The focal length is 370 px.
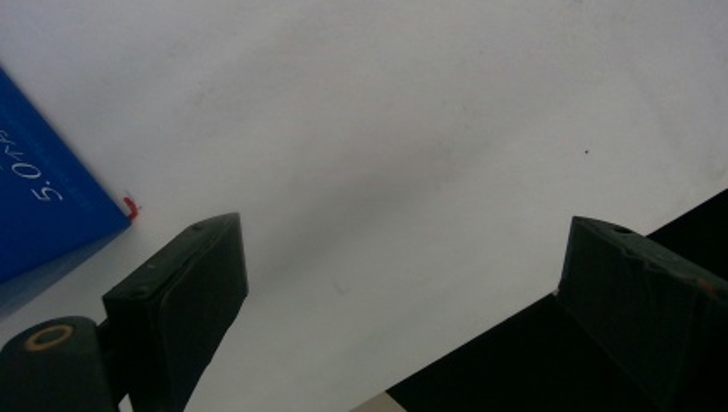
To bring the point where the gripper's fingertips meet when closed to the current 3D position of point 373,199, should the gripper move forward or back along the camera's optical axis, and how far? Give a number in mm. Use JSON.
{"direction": "forward", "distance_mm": 59}

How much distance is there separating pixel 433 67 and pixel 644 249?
11.4 cm

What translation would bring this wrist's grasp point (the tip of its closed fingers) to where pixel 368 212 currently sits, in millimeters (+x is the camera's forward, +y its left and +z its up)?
(60, 8, 5)

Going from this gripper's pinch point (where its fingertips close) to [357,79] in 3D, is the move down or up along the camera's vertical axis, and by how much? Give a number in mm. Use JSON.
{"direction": "up", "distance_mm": 62}

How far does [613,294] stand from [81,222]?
172mm

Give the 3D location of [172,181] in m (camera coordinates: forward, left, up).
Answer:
(0.167, 0.086, 0.011)

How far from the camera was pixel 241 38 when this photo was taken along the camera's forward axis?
15.5 centimetres

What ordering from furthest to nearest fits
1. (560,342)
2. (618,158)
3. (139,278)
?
(560,342), (618,158), (139,278)

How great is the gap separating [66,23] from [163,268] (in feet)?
0.477

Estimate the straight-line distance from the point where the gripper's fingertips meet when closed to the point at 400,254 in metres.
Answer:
0.068

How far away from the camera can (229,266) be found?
89 millimetres

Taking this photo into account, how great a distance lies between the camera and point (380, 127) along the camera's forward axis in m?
0.166

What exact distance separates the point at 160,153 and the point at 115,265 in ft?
0.193

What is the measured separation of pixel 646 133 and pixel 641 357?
0.142 m

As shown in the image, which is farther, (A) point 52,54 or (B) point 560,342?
(B) point 560,342

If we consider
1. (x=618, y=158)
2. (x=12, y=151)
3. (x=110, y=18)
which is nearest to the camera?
(x=12, y=151)

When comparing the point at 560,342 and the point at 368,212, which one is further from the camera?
the point at 560,342

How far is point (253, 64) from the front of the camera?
0.516ft

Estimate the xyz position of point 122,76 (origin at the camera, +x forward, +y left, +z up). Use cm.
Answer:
(15.6, 10.2, 5.5)

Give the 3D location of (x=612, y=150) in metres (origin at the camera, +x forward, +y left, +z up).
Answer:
(0.172, -0.115, 0.026)

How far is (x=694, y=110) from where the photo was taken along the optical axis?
0.171 m

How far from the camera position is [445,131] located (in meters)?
0.167

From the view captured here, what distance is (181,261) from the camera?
0.235 ft

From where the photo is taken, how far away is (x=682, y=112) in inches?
6.71

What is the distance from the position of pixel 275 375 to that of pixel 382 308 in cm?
6.5

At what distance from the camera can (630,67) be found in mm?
165

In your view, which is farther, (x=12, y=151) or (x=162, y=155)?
(x=162, y=155)
